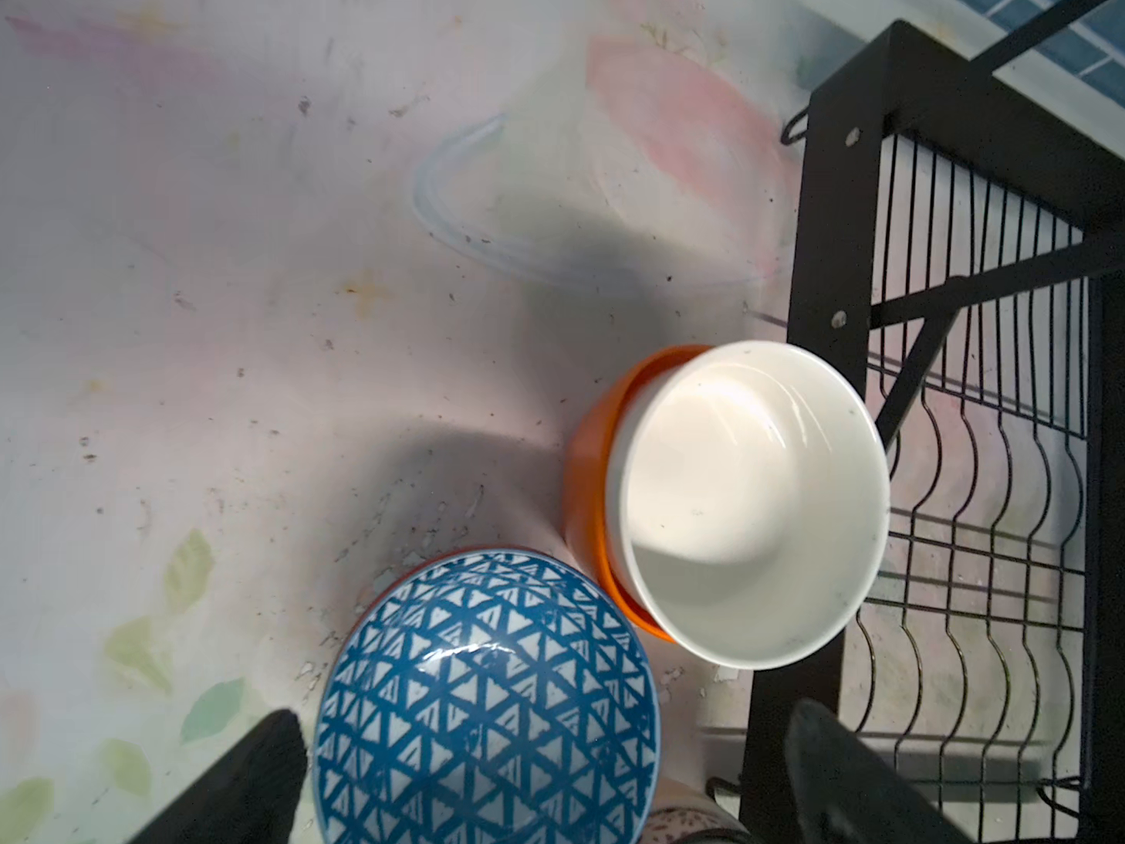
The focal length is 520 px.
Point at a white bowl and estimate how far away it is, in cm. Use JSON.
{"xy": [748, 474], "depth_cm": 22.7}
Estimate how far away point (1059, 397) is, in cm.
38.9
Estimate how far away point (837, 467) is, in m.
0.209
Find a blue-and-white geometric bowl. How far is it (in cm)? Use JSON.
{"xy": [485, 741], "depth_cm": 21.6}
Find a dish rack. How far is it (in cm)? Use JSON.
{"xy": [1041, 226], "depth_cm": 40.3}
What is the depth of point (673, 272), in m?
0.299
